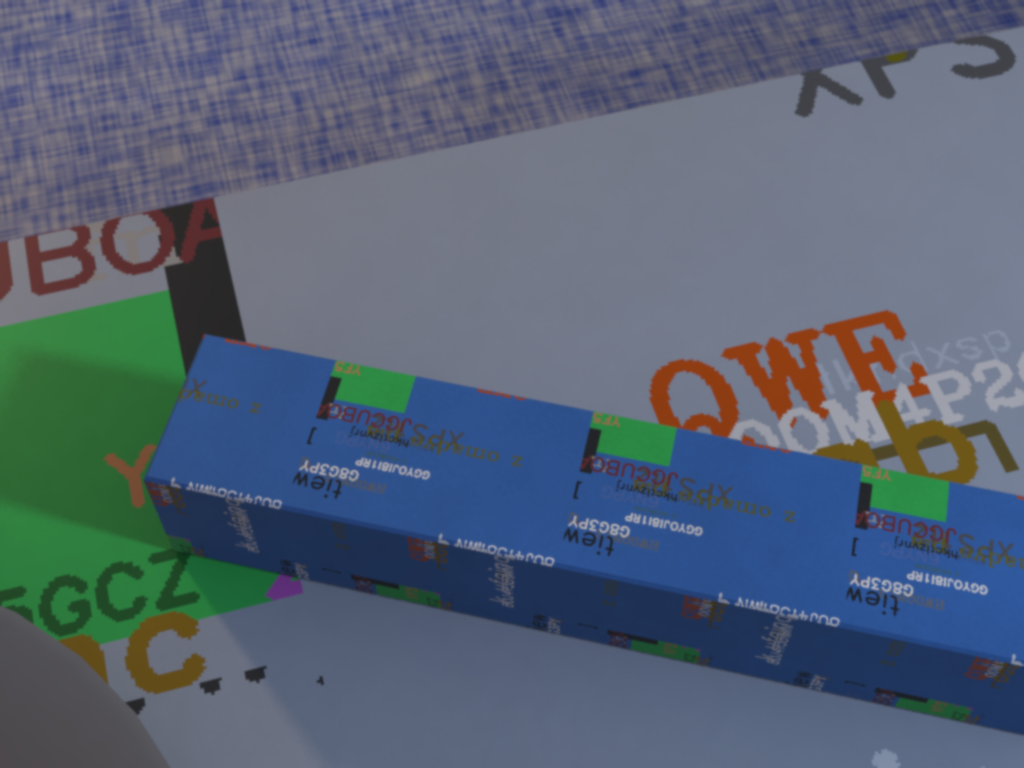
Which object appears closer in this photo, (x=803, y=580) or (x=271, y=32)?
(x=803, y=580)

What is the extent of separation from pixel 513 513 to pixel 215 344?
8.3 centimetres

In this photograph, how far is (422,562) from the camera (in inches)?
13.07

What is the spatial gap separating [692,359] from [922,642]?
108mm

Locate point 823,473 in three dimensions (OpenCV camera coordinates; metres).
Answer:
(0.069, 0.020, 0.330)

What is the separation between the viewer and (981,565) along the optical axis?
0.318m

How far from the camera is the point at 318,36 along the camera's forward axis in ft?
4.594

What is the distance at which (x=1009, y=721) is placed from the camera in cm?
33.1

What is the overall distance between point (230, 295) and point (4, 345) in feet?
0.197

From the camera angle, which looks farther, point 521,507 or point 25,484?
point 25,484

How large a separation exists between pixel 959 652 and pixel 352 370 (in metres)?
0.147

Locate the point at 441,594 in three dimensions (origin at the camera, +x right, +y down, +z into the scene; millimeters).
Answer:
(-16, 49, 344)

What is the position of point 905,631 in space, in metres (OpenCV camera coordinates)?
(0.082, 0.052, 0.310)

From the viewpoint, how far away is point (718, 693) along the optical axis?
0.341m

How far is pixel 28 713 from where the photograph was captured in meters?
0.321

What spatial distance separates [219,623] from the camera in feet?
1.147

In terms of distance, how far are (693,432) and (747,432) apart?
4.7 cm

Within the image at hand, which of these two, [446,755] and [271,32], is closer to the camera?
[446,755]

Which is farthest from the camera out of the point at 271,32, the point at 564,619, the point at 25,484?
the point at 271,32

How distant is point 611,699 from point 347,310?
0.418 ft

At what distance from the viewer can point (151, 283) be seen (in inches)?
15.86

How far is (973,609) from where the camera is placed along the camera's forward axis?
313 millimetres

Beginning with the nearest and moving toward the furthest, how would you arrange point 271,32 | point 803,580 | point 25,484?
point 803,580 < point 25,484 < point 271,32
